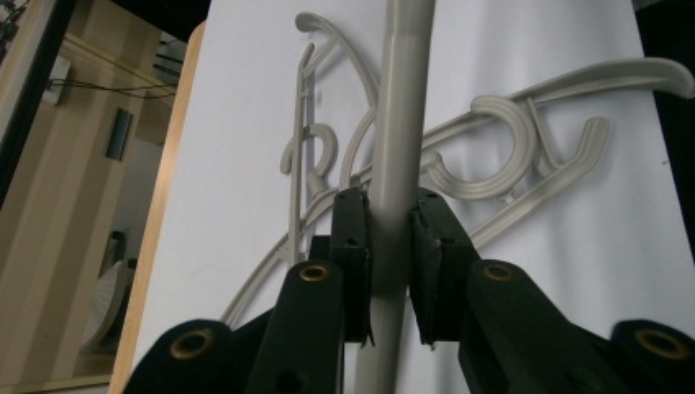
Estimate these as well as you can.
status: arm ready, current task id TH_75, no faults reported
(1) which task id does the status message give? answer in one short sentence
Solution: the task id is TH_75.
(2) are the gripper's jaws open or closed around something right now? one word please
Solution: closed
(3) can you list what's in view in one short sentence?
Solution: there's a black gripper, some grey plastic hanger-like pieces and a white tabletop with a wooden edge.
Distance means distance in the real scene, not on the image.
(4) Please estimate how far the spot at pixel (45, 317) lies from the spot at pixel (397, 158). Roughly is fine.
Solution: 1.48m
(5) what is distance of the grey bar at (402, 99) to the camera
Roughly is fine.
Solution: 0.09m
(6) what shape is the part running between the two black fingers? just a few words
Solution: a long, straight rod
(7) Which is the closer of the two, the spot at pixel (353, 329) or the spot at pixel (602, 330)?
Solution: The spot at pixel (353, 329)
